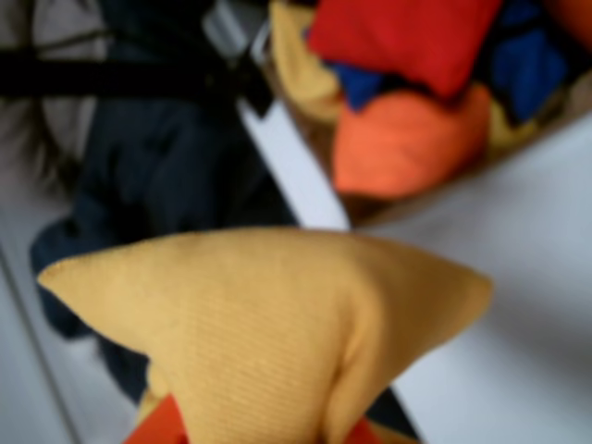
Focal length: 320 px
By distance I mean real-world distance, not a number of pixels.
Going straight from the spot at x=554, y=316 to the spot at x=455, y=413 covers 158 mm.
The range from the camera to the spot at x=496, y=267 is 253 mm.
The camera is separated from the spot at x=455, y=413 by 330 mm.
From where the picture was taken, the spot at x=554, y=366 is about 250 mm away.
The spot at x=524, y=261 sits 239 mm from the camera.
The depth of the spot at x=554, y=316 is 239 mm.
Measured from the camera, the spot at x=508, y=305 is 259 mm away.
The estimated depth of the spot at x=472, y=374 from the camera is 302 mm.
